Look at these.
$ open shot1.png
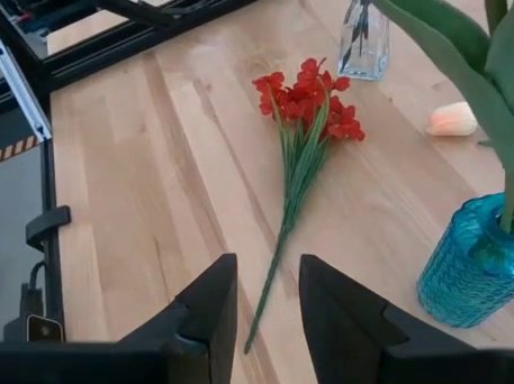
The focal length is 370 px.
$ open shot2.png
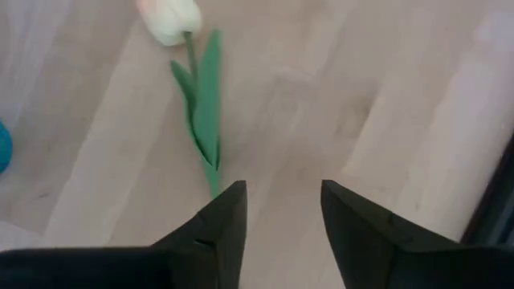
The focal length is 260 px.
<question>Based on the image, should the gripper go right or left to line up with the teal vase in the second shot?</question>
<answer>left</answer>
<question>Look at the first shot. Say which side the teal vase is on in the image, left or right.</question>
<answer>right</answer>
